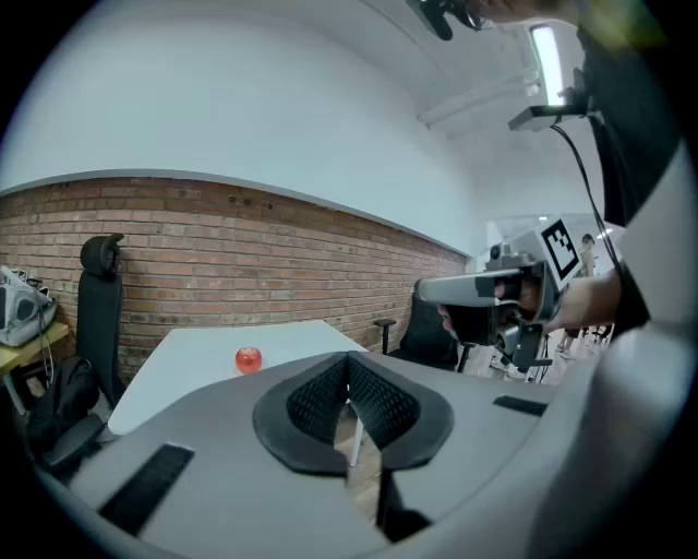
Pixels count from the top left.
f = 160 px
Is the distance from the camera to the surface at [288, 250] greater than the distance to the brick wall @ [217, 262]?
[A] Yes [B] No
A

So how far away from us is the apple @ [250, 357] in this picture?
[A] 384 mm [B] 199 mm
A

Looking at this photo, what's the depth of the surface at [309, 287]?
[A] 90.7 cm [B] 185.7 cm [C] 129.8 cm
A

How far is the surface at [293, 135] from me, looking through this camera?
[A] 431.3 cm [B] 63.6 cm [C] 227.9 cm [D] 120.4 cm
B

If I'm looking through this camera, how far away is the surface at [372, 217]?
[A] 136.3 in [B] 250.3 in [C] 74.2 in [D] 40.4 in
D

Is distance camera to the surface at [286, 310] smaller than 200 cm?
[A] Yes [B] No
A

